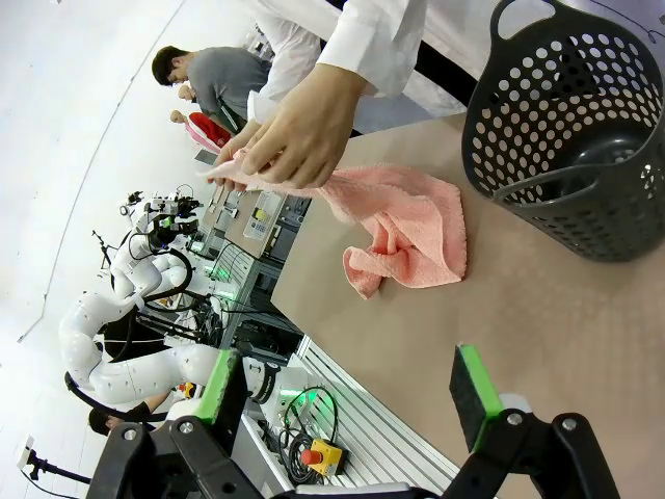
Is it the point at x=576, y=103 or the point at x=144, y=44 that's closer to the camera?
The point at x=576, y=103.

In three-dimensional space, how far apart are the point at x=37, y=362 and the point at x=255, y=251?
~3.45 metres.

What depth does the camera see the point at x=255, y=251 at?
~2.11 metres.

